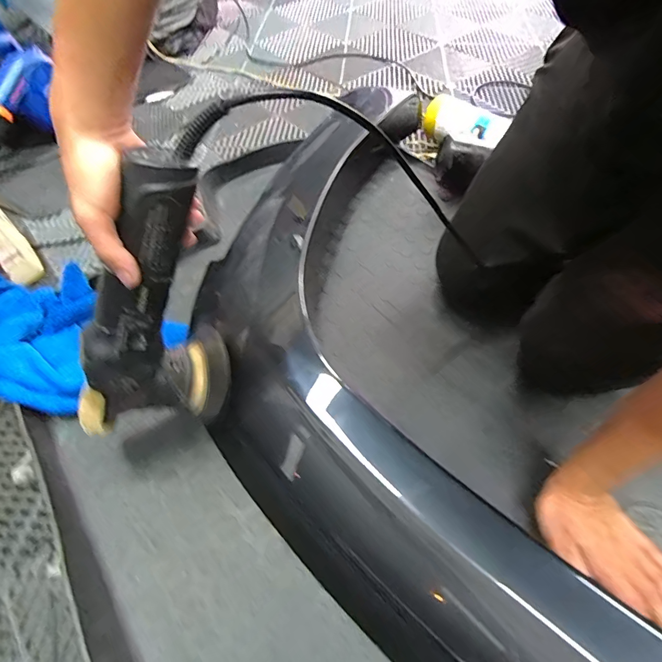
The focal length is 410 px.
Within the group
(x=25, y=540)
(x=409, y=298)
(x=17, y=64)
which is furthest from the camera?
(x=17, y=64)

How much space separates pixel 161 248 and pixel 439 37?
1237mm

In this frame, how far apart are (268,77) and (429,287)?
0.81 m

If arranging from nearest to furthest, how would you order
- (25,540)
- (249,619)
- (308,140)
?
(249,619)
(25,540)
(308,140)

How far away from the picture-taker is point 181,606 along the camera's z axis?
0.41 meters

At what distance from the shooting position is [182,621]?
399 mm

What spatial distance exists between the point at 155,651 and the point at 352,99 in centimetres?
89.6

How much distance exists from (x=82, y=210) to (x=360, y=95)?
67.3 cm

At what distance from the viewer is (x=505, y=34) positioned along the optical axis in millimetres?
1197

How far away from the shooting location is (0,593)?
1.396 ft

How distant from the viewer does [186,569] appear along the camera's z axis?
1.411 ft

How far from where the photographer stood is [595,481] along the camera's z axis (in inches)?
15.78

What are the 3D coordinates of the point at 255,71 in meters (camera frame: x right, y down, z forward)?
(-0.204, -0.702, 1.109)

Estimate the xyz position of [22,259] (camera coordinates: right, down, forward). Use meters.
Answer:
(-0.490, -0.114, 0.651)

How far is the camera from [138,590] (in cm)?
41.3

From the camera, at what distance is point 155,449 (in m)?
0.51

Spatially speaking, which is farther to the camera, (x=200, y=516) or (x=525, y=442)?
(x=525, y=442)

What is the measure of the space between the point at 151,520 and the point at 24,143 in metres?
0.93

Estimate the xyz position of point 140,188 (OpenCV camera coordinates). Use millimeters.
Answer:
(-152, -114, 327)

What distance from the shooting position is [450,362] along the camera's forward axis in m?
0.57

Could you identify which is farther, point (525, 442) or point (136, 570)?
point (525, 442)

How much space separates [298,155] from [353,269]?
240mm

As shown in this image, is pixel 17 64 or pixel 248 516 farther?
pixel 17 64
